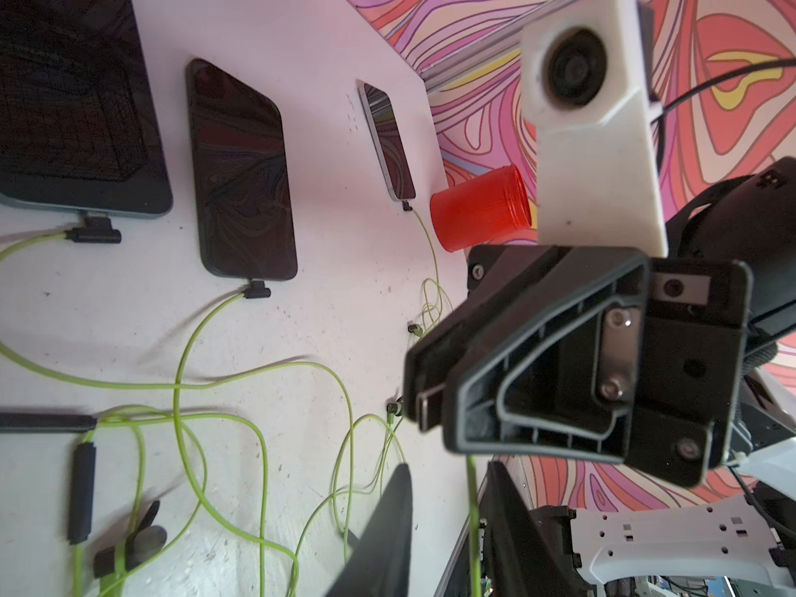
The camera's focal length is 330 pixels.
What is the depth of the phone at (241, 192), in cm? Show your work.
Actual span ≈ 15.1 cm
Edges: (231, 76), (250, 278)
Apparent span = √((250 − 231)² + (278 − 76)²) = 203 px
Distance from the camera = focal length × actual span / apparent span = 330 × 15.1 / 203 = 24.5 cm
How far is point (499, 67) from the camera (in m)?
0.693
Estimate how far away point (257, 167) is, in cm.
26.3
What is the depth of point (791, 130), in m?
0.531
